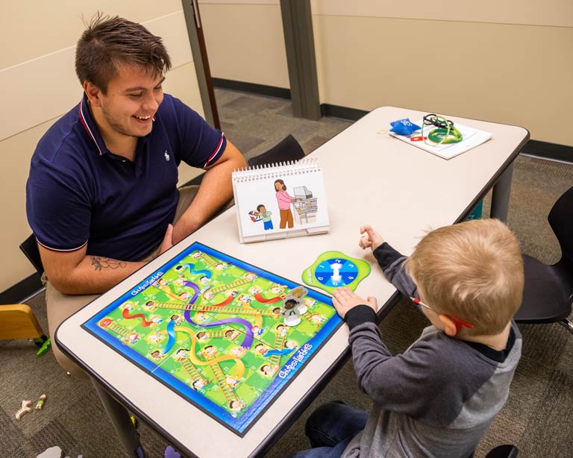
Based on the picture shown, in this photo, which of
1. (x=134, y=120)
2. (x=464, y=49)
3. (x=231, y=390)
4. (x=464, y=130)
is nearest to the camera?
(x=231, y=390)

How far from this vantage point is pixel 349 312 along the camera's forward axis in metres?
1.02

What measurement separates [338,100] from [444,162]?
2.34m

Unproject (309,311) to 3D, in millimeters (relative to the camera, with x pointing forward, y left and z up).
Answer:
(1064, -51, -186)

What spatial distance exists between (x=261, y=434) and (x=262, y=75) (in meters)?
3.87

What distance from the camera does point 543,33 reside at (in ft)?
8.61

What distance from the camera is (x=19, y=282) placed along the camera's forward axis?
2.40 meters

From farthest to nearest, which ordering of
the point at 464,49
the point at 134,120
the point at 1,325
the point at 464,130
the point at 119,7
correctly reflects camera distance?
the point at 464,49 → the point at 119,7 → the point at 1,325 → the point at 464,130 → the point at 134,120

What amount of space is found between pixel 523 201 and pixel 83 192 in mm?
2278

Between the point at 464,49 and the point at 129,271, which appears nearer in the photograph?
the point at 129,271

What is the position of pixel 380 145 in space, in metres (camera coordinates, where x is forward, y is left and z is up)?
(1.72, -0.34, 0.30)

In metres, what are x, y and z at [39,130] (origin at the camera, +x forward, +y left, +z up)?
(2.29, 1.20, 0.48)

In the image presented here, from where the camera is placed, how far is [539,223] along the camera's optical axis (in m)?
2.44

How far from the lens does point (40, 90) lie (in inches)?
87.7

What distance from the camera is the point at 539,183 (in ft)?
9.05

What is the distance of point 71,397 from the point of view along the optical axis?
1.87m

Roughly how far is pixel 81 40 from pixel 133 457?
4.14 feet

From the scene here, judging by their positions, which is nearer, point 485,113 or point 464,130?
point 464,130

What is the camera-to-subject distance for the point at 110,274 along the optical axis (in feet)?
4.58

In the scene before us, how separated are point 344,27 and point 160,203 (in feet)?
7.83

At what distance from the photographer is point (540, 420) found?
157cm

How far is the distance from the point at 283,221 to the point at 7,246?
5.56ft

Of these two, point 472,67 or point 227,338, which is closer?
point 227,338
